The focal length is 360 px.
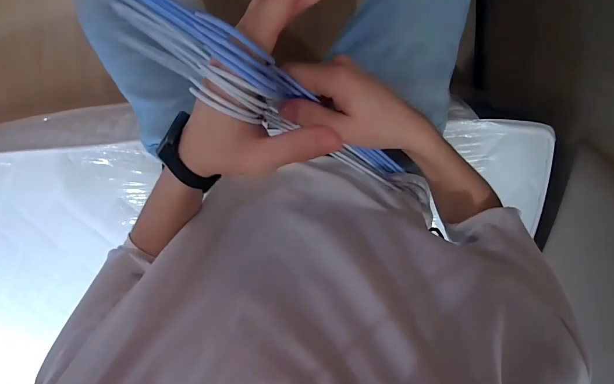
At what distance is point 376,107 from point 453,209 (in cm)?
17.7

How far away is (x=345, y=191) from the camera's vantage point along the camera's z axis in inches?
16.56

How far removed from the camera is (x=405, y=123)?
301mm

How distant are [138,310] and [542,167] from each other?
0.71 metres

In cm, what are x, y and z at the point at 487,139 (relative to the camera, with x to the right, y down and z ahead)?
(32.4, -9.0, 57.6)

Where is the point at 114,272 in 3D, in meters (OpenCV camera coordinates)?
(-0.181, 0.078, 0.299)

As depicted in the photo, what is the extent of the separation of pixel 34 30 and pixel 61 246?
739 millimetres

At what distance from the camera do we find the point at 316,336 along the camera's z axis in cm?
23.4

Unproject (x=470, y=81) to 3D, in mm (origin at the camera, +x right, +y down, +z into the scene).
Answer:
(542, -352, 1045)

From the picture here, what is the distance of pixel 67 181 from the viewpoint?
57.6cm

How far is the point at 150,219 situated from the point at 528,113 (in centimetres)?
86.5

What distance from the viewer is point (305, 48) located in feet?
3.29

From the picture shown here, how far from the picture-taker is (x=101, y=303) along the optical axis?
0.863 ft

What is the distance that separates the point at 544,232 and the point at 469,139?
28.6 centimetres

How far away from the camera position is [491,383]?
0.616 ft

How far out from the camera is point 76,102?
909 millimetres

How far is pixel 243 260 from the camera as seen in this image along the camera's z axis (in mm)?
309
